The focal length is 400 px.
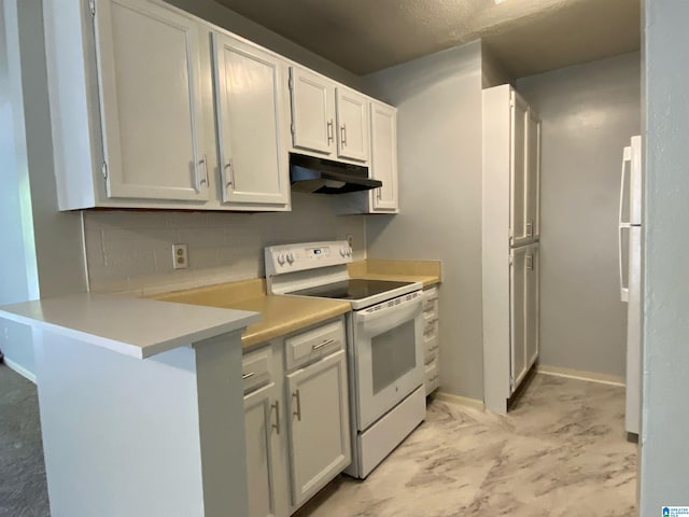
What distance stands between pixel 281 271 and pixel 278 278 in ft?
0.18

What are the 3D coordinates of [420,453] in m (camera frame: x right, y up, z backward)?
(0.42, -1.09, -2.21)

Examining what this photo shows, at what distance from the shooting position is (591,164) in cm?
309

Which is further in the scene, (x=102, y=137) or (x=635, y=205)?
(x=635, y=205)

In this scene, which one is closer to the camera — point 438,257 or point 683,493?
point 683,493

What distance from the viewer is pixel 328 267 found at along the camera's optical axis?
8.77ft

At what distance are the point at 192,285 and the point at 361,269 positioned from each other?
4.92 ft

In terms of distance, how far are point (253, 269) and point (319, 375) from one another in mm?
774

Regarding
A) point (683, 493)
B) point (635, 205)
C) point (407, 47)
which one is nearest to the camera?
point (683, 493)

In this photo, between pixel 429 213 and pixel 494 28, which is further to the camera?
pixel 429 213

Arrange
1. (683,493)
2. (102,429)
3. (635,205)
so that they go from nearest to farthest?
(683,493)
(102,429)
(635,205)

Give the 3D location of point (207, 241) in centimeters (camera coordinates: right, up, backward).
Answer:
(-70, 8, -201)

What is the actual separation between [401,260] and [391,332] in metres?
0.92

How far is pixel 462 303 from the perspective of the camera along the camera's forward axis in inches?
109

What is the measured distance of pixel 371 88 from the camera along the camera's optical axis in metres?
3.04

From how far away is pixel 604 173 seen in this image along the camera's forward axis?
10.0ft

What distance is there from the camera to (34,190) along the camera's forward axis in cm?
142

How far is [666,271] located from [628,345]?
2.09 metres

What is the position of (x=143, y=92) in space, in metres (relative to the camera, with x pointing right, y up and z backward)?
(-0.73, 0.60, -1.43)

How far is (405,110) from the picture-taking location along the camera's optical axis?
290cm

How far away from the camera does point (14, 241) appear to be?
3.08 m

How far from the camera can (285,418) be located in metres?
1.61

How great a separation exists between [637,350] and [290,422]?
75.3 inches
